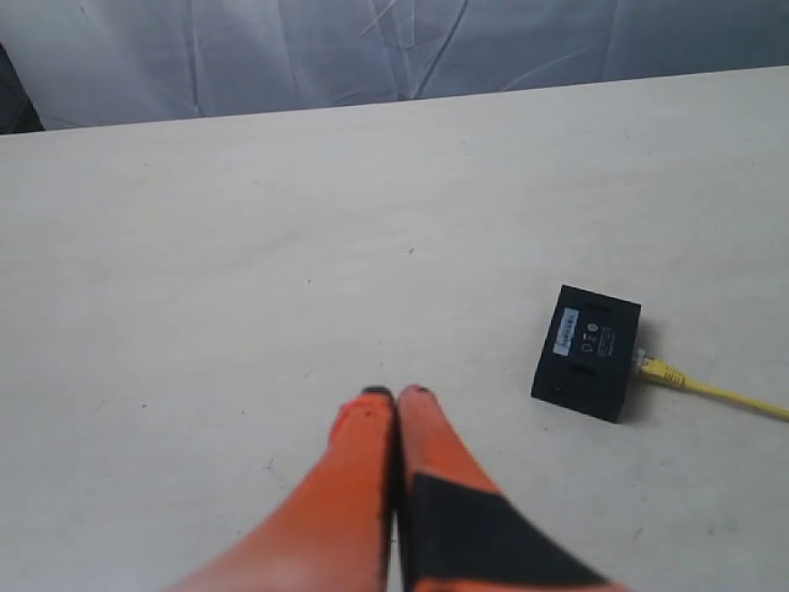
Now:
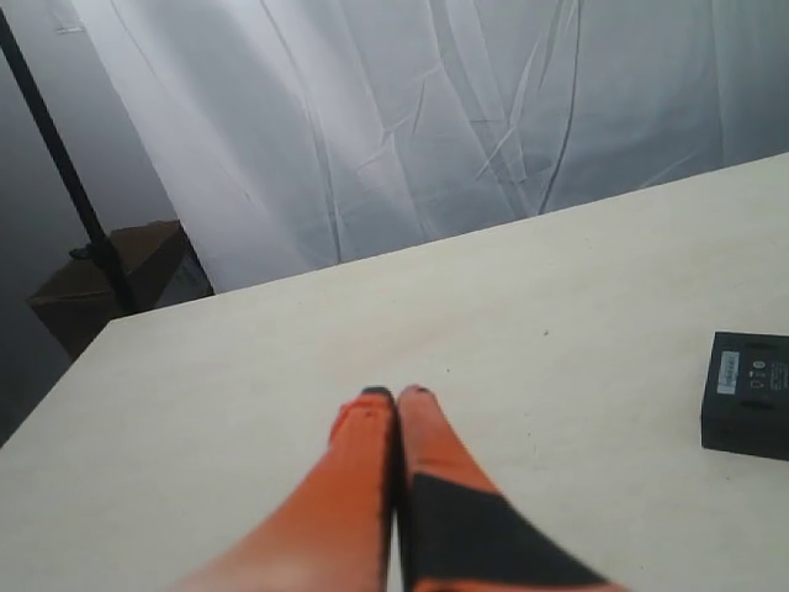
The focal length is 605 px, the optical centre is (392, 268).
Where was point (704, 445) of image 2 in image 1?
[532, 394]
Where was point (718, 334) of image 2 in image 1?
[564, 288]
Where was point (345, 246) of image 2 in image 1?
[204, 86]
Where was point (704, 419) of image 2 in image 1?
[537, 376]
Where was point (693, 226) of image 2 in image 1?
[564, 148]
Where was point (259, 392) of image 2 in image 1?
[97, 276]
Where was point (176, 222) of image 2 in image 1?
out of view
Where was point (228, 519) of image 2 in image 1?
[61, 429]
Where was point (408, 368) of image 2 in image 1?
[268, 271]
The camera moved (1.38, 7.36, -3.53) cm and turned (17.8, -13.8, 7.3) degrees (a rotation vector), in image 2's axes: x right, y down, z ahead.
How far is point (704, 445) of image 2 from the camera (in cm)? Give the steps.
Same point in image 1: (532, 394)
Lens distortion: small
Without the rotation = (532, 394) rotated by (-17.8, 13.8, -7.3) degrees = (762, 602)
Parallax in y = 602 - 445 = 157 px
Pixels from centre = 602 - 268 = 334 px
Depth = (focal length × move down - pixels from centre × move ahead) / parallax = (605 × 7.36 - 334 × (-3.53)) / 157 = (4452.8 - (-1179.02)) / 157 = 5631.82 / 157 = 35.9 cm
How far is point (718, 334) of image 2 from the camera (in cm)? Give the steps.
Same point in image 1: (564, 288)
Lens distortion: small
Without the rotation = (564, 288) rotated by (-17.8, 13.8, -7.3) degrees = (768, 461)
Parallax in y = 461 - 334 = 127 px
Pixels from centre = 461 - 268 = 193 px
Depth = (focal length × move down - pixels from centre × move ahead) / parallax = (605 × 7.36 - 193 × (-3.53)) / 127 = (4452.8 - (-681.29)) / 127 = 5134.09 / 127 = 40.4 cm
